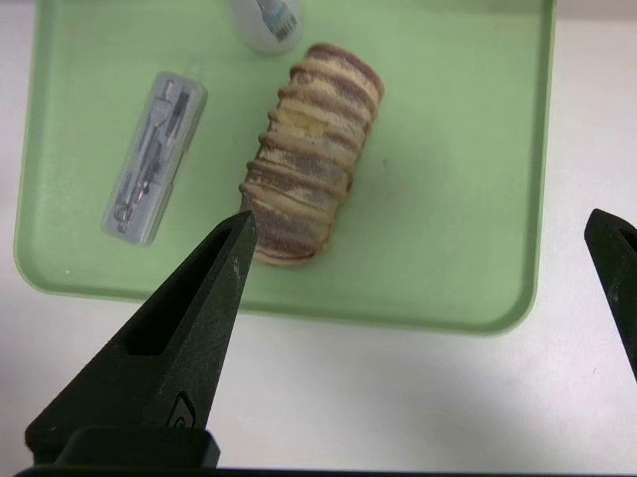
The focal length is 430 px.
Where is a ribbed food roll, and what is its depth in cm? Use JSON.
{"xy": [297, 184], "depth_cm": 26.9}
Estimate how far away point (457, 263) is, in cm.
30.0
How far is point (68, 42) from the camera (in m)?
0.333
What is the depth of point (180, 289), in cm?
8.4
